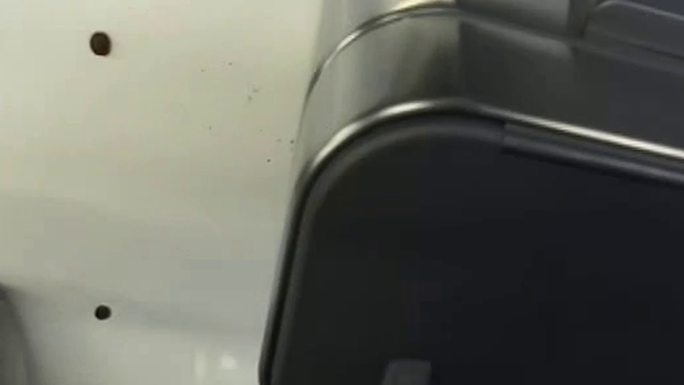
- At what distance from the camera does the spot at pixel (154, 161) appear? A rough figure will do.
- 474 millimeters
- At what distance from the camera does the spot at pixel (251, 235) appear? A rough figure will do.
- 494 millimeters
- At what distance from the camera does the spot at pixel (528, 286) appear? A rough figure will do.
- 227 millimeters
- At what distance from the camera does the spot at pixel (654, 17) appear? A rough figure will do.
- 251 millimeters
- At what distance from the camera does the spot at pixel (176, 362) appear? A rough figure will do.
- 547 millimeters
